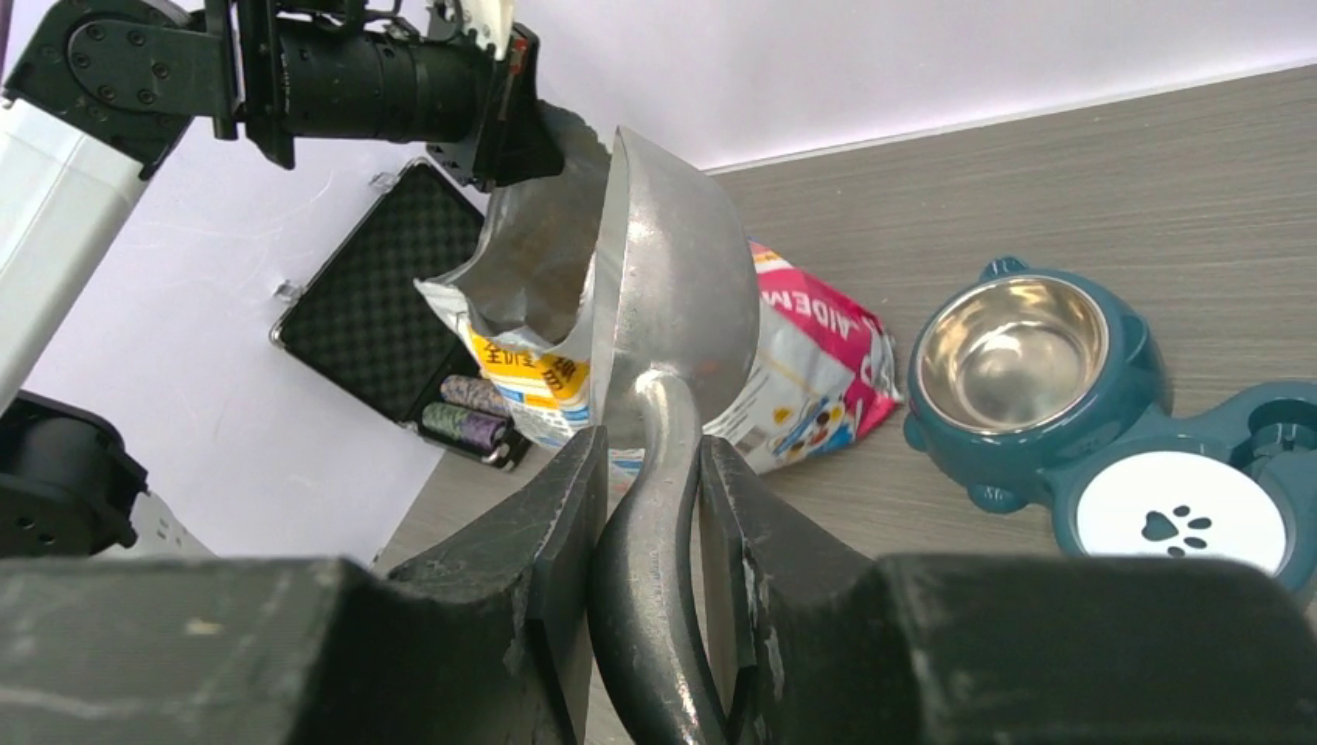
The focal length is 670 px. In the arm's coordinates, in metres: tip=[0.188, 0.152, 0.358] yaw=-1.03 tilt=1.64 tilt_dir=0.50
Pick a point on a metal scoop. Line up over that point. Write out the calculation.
Metal scoop: at (674, 267)
Where the gripper would land: (648, 450)
Offset right in the picture ≈ 0.015 m
Offset up in the picture ≈ 0.041 m
Picture right, in the arm's axes = (cos(yaw), sin(yaw)) = (cos(-1.03), sin(-1.03)) = (0.515, -0.857)
Picture up, in the arm's axes = (-sin(yaw), cos(yaw)) = (0.857, 0.515)
Move = offset right × picture right + offset up × picture up = 0.015 × (0.515, -0.857) + 0.041 × (0.857, 0.515) = (0.043, 0.008) m
New position = tip + move = (0.188, 0.152) + (0.043, 0.008) = (0.231, 0.160) m
Distance to move = √(0.043² + 0.008²) = 0.044 m
Lined up before the move (within 0.02 m)? 0.044 ≥ 0.02, so no
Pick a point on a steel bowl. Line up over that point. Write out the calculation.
Steel bowl: at (1013, 345)
Where the gripper would land: (648, 450)
Offset right in the picture ≈ 0.098 m
Offset up in the picture ≈ 0.249 m
Picture right, in the arm's axes = (cos(yaw), sin(yaw)) = (cos(-1.03), sin(-1.03)) = (0.515, -0.857)
Picture up, in the arm's axes = (-sin(yaw), cos(yaw)) = (0.857, 0.515)
Move = offset right × picture right + offset up × picture up = 0.098 × (0.515, -0.857) + 0.249 × (0.857, 0.515) = (0.264, 0.044) m
New position = tip + move = (0.188, 0.152) + (0.264, 0.044) = (0.452, 0.196) m
Distance to move = √(0.264² + 0.044²) = 0.268 m
Lined up before the move (within 0.02 m)? 0.268 ≥ 0.02, so no
